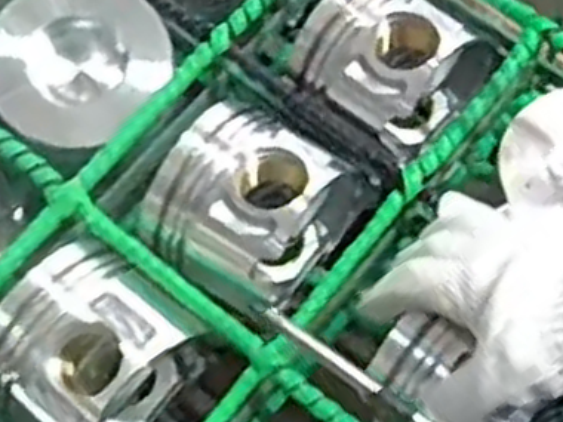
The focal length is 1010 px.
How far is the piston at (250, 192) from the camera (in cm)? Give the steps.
Opposite edges: (172, 145), (327, 256)
True size ~ 11.6 cm
Size in pixels = sqrt((327 - 172)**2 + (256 - 145)**2) = 191 px
Distance from the camera = focal length * true size / size in pixels = 1010 * 11.6 / 191 = 61.3 cm
